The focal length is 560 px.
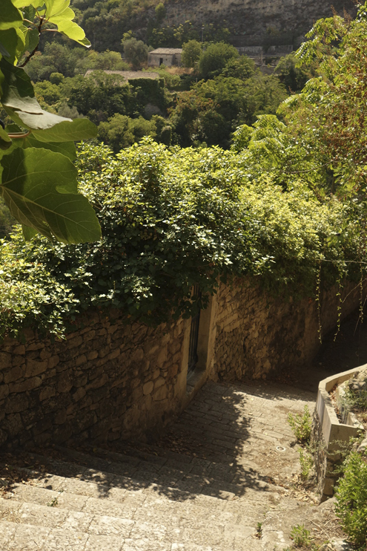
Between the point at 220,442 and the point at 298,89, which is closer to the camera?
the point at 220,442

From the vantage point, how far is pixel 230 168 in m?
7.72

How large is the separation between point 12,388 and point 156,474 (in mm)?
1687

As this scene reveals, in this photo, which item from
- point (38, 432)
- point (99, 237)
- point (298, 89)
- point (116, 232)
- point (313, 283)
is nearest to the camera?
point (99, 237)

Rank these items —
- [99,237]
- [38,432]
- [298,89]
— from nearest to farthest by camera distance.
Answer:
[99,237]
[38,432]
[298,89]

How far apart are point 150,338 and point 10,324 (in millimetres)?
2242

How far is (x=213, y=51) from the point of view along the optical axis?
6136cm

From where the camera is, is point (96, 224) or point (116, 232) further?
point (116, 232)

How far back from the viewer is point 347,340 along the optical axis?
13.0 meters

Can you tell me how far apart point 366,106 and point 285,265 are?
3216mm

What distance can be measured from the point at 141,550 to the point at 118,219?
3.49 meters

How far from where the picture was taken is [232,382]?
9.13 meters

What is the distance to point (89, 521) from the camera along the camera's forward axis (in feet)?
11.0

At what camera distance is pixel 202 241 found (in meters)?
5.86

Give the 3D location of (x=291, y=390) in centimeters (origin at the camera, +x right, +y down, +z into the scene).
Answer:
(192, 206, 989)

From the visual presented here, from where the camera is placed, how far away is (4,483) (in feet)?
12.6

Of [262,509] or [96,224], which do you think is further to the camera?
[262,509]

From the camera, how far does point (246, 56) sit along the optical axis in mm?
68824

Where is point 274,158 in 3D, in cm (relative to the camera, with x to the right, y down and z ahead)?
(215, -275, 1346)

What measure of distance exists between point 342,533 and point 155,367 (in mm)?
3124

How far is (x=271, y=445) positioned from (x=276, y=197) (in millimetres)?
4850

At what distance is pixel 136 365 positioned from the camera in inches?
239

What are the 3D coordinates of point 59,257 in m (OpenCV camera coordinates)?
(-1.20, -0.17, 5.35)
